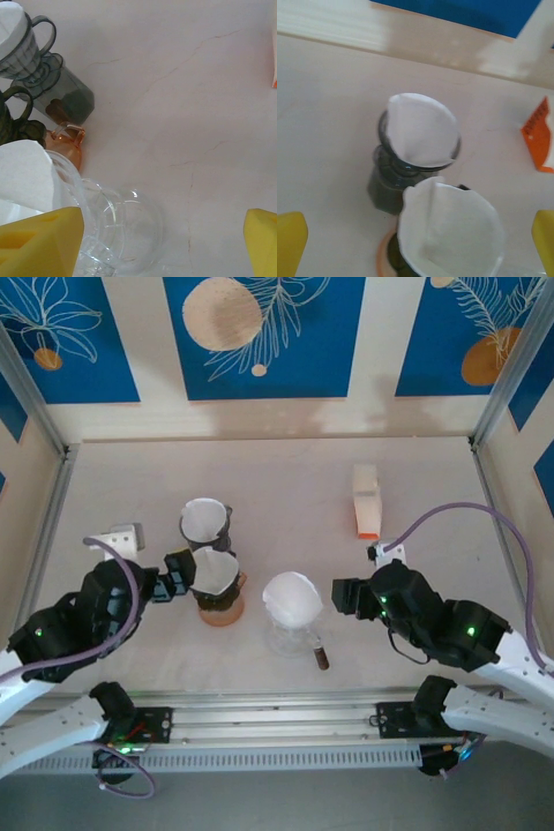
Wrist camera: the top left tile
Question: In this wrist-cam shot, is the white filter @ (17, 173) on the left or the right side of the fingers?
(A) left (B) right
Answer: A

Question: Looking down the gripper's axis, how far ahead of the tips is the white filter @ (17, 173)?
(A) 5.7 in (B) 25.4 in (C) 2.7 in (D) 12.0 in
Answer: C

